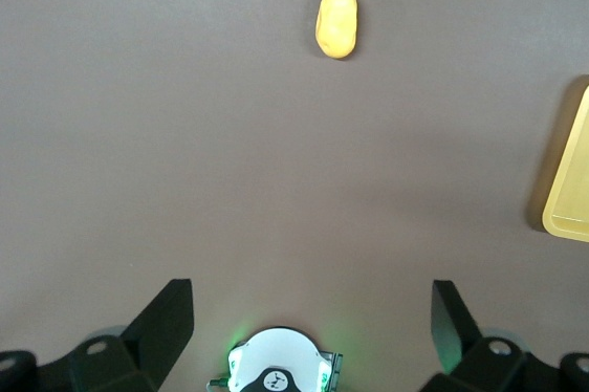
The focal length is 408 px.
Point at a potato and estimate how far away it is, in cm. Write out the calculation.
Position in the image: (338, 24)
Edge pixels: (315, 24), (358, 24)
Span in pixels = 358 - 315 = 43 px
Physical span ~ 6.0 cm
Distance from the camera = focal length * physical span / span in pixels = 408 * 6.0 / 43 = 56.9 cm
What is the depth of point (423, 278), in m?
0.692
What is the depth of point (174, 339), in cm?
13.5
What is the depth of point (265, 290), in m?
0.705
